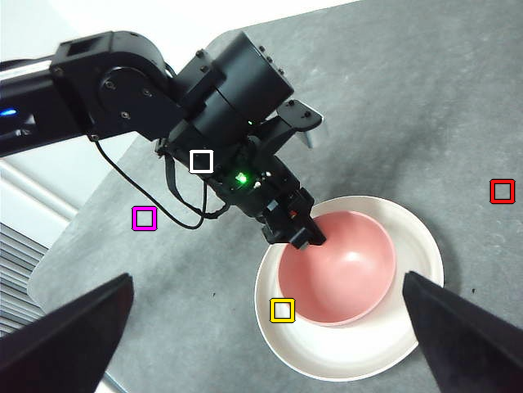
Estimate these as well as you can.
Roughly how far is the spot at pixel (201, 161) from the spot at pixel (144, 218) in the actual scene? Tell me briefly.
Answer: Roughly 413 mm in a straight line.
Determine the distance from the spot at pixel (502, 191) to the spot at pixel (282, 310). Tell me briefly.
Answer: 261 mm
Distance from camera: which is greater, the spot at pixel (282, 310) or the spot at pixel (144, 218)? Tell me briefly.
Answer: I think the spot at pixel (144, 218).
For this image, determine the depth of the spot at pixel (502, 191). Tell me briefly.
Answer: 375 mm from the camera.
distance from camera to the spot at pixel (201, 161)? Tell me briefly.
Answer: 306 mm.
